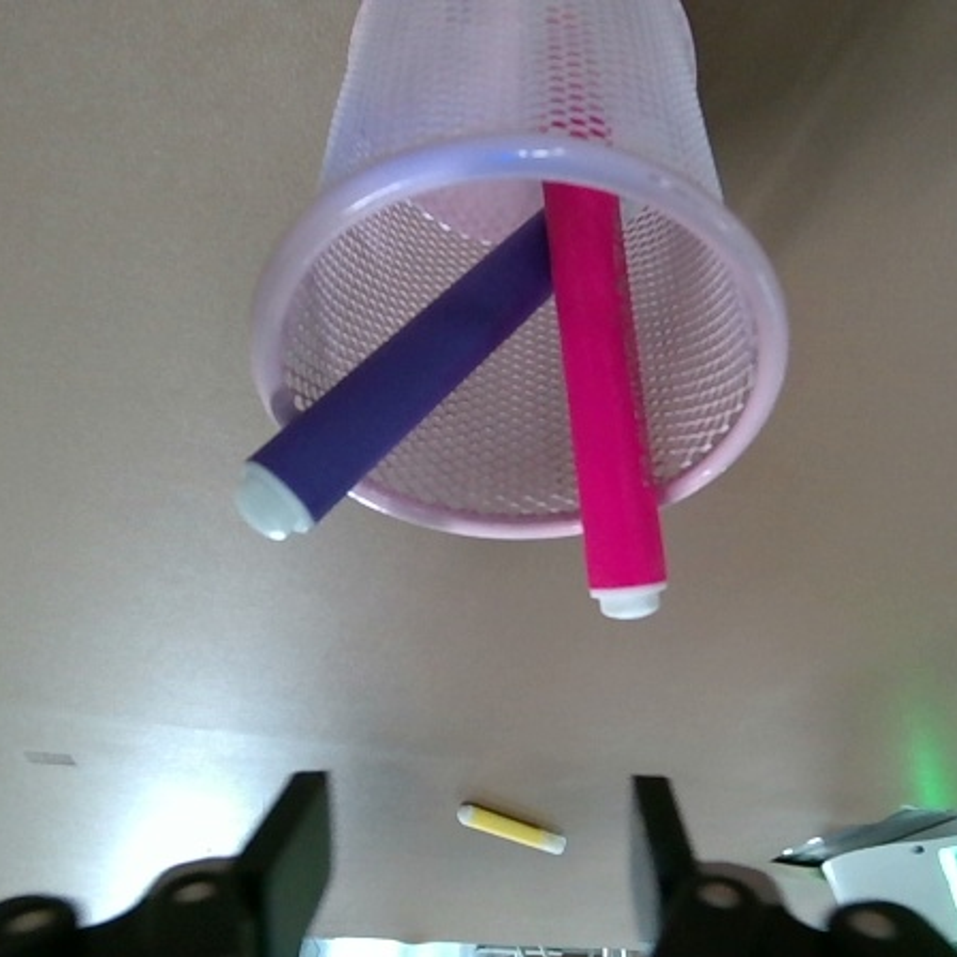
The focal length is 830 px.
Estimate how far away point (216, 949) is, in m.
0.101
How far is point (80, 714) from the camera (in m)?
0.495
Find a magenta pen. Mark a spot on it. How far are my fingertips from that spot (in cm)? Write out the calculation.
Where the fingertips would meet: at (487, 817), depth ≈ 16.4 cm
Magenta pen: at (601, 406), depth ≈ 14.4 cm
Ahead = object depth - fingertip depth = 14.4 - 16.4 = -2.0 cm
Right of the fingertips ≈ 2.1 cm
Down from the fingertips ≈ -7.9 cm
Total distance = sqrt(ahead^2 + right^2 + down^2) = sqrt((-2.0)^2 + 2.1^2 + (-7.9)^2) = 8.4 cm
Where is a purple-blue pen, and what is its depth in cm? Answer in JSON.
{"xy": [406, 391], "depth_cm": 14.0}
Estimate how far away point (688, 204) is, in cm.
11.2
